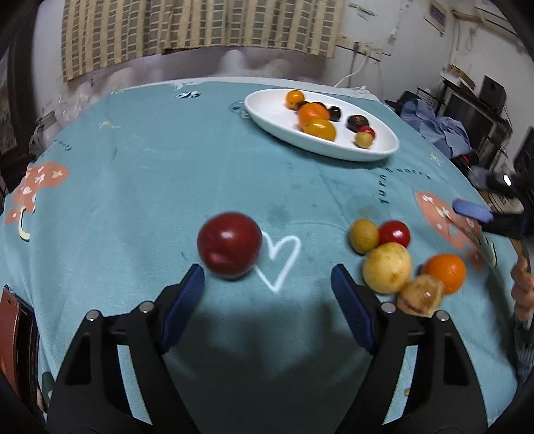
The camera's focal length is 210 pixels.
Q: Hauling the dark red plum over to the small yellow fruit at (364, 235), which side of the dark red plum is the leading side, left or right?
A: right
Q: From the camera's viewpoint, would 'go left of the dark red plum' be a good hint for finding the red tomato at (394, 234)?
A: no
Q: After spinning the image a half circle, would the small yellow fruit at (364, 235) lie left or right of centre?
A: left
